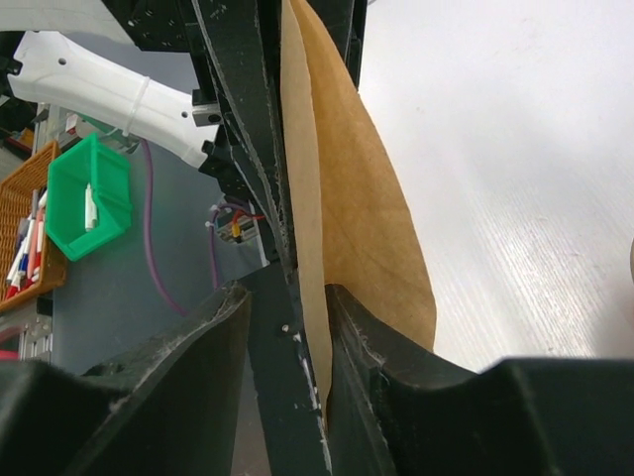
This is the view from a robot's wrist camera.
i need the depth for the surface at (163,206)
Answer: around 67.9 cm
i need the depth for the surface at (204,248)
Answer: around 60.8 cm
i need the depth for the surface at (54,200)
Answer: around 69.9 cm
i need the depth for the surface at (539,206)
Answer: around 43.5 cm
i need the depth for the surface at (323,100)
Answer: around 12.1 cm
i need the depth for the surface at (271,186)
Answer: around 15.5 cm
